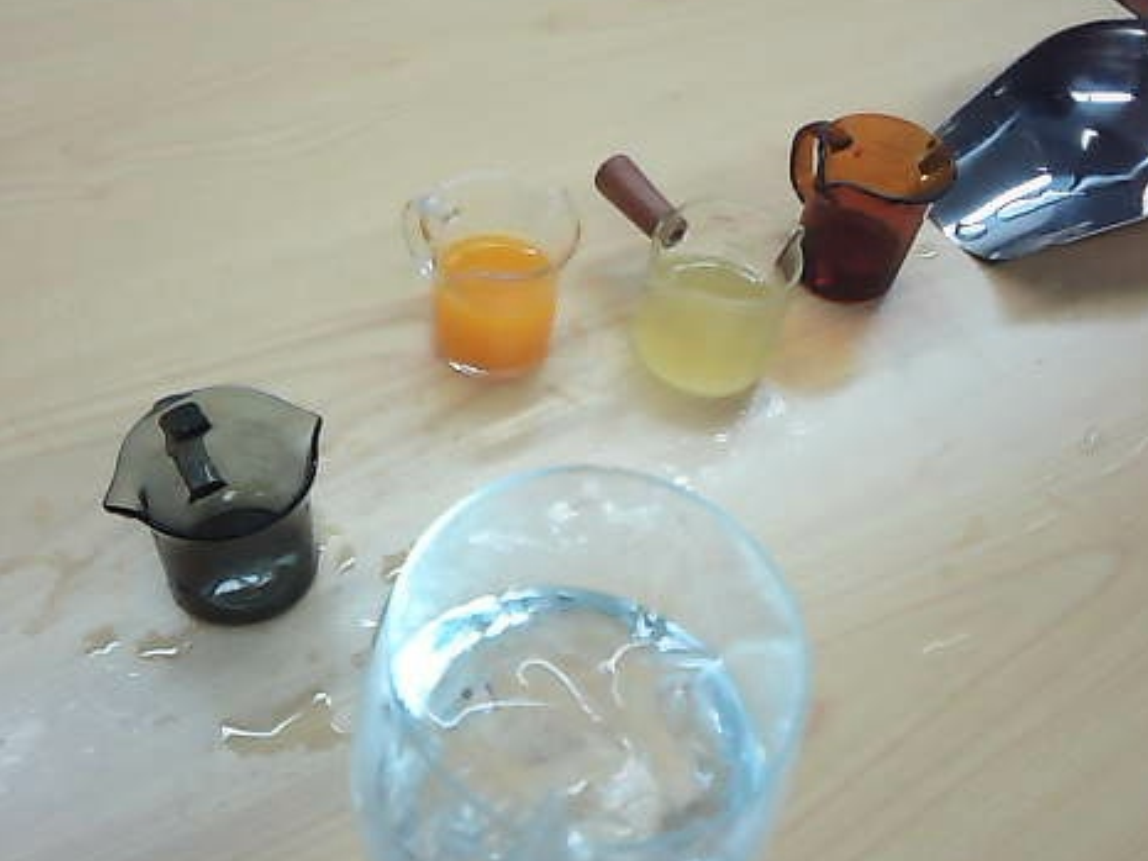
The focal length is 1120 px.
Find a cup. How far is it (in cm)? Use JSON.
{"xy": [218, 502], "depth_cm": 35.0}
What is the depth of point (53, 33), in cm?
55.3
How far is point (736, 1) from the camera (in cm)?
64.4
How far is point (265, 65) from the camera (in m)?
0.559
